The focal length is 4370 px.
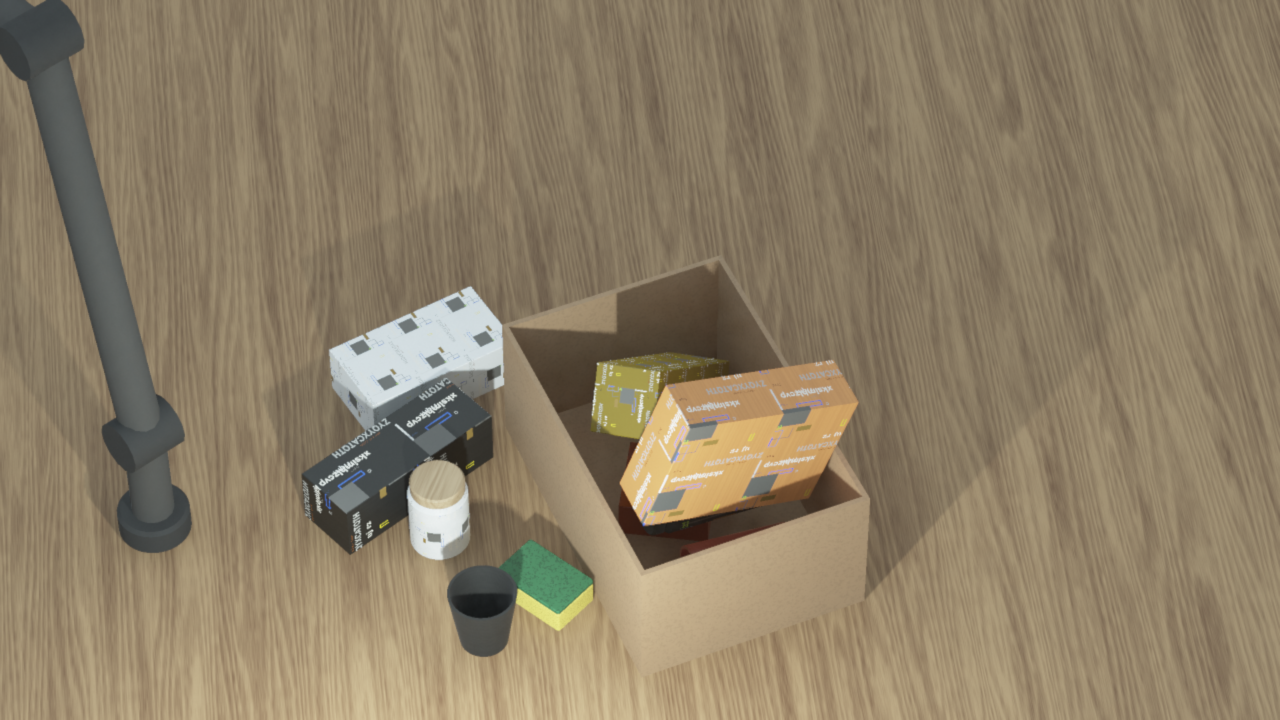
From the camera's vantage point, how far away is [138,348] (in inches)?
178.98

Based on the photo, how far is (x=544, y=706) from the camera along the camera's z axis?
458.7 centimetres

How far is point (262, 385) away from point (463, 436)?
276 mm

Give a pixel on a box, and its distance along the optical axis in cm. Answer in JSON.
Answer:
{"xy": [420, 357], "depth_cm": 483.0}

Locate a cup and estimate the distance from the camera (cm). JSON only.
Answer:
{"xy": [482, 608], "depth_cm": 465.2}

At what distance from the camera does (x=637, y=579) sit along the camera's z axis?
14.780ft

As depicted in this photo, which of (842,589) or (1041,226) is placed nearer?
(842,589)

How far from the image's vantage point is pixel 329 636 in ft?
15.257

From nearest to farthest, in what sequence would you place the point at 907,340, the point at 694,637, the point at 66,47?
the point at 66,47 < the point at 694,637 < the point at 907,340

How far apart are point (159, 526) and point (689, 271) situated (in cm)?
63.9

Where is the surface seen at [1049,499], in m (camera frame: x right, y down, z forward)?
(0.448, 0.153, 4.775)

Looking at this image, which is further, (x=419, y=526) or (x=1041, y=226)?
(x=1041, y=226)

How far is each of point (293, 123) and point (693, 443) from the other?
912mm

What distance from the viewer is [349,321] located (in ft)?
16.247

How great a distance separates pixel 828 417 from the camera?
454.4 cm

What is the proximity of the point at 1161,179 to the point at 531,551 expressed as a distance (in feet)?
3.063

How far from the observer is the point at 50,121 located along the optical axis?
4.339 metres

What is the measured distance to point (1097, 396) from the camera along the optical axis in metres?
4.874

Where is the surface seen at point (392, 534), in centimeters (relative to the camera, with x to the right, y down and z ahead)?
(-26.9, 19.0, 474.4)
